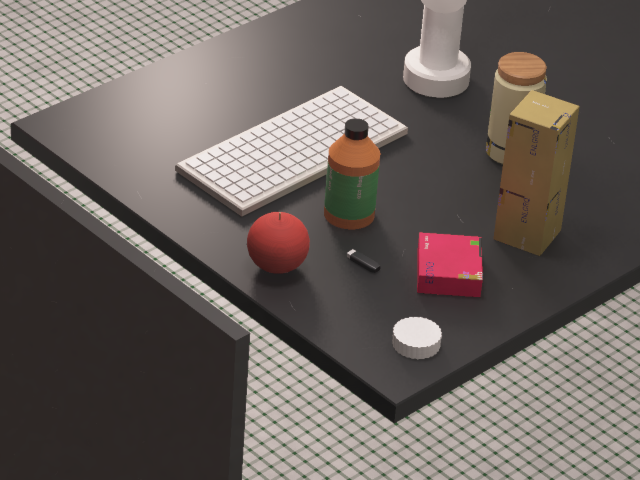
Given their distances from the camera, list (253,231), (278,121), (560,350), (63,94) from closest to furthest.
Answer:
(253,231), (278,121), (560,350), (63,94)

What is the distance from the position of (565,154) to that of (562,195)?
0.071 m

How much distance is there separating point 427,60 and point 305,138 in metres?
0.233

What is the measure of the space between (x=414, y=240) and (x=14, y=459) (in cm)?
57.3

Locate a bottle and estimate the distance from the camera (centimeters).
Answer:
(352,178), 308.3 centimeters

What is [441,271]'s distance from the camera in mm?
3025

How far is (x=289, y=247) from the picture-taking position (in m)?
3.003

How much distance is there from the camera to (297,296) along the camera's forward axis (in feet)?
9.885

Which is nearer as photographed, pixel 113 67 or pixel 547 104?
pixel 547 104

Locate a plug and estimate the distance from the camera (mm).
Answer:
(363,261), 3063 mm

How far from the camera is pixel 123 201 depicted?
3.149 meters

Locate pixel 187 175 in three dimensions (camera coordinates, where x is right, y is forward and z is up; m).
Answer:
(-0.172, 3.190, 0.084)

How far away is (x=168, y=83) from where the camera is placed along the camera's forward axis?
11.076 ft

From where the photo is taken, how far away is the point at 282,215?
119.13 inches

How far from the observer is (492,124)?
3244 millimetres

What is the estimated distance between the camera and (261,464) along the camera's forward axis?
4.000 m

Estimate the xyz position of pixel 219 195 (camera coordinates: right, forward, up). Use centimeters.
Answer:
(-12.9, 315.4, 5.7)

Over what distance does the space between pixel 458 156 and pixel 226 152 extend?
0.312 m

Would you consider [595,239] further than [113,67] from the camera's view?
No
